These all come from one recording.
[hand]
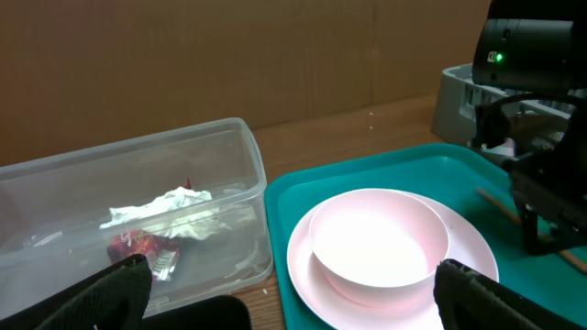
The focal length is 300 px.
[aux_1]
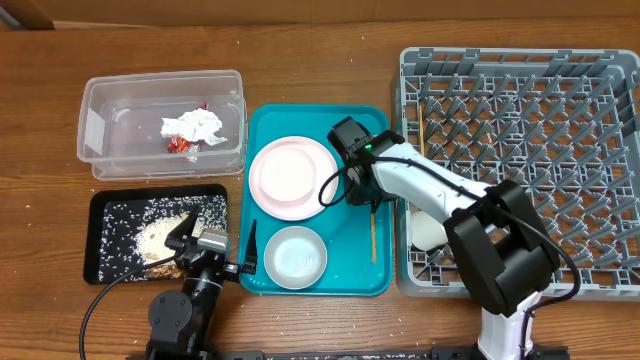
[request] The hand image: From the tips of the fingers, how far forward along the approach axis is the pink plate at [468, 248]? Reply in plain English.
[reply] The axial distance from the jaws to the pink plate at [468, 248] is 14.6 cm.
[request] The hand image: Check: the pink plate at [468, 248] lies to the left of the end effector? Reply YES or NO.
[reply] NO
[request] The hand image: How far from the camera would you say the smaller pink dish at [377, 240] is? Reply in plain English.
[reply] The smaller pink dish at [377, 240] appears at a camera distance of 30.8 cm.
